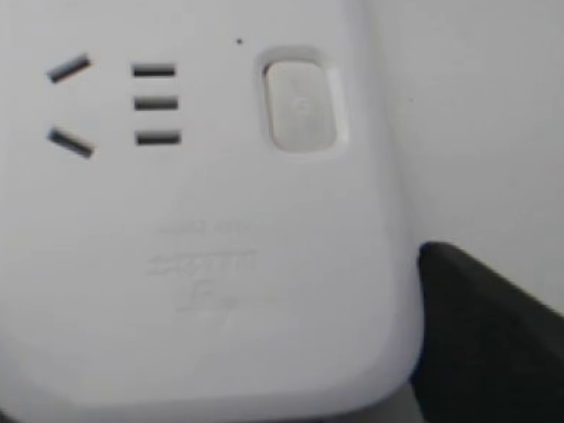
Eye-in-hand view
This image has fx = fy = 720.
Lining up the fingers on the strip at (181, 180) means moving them 3 mm left and 23 mm up.
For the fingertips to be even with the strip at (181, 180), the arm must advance 8 mm.
